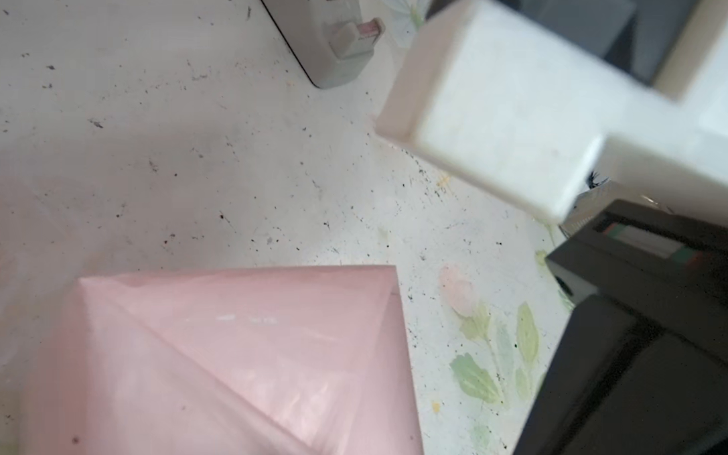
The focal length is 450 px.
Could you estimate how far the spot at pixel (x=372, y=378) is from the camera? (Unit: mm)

I'd say 107 mm.

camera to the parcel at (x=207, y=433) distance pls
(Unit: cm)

Estimated at 8.3 cm.

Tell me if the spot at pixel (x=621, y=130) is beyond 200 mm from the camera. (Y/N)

N.

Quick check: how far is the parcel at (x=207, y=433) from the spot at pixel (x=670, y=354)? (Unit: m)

Somewhere around 0.090 m.

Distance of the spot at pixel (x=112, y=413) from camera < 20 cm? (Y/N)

Y.

